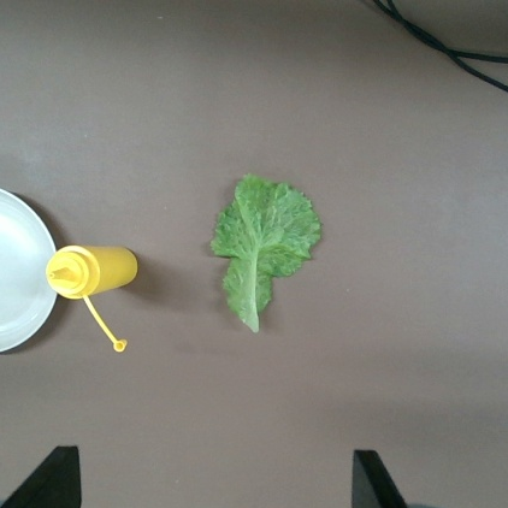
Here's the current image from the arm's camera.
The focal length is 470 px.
If the image were flipped so that up becomes down, which side of the yellow squeeze bottle at pixel (x=81, y=271) would the green lettuce leaf be on, right or left?

right

If the image were rotated by 180 degrees, would the green lettuce leaf lie to the left or right of the yellow squeeze bottle at pixel (x=81, y=271)?

left

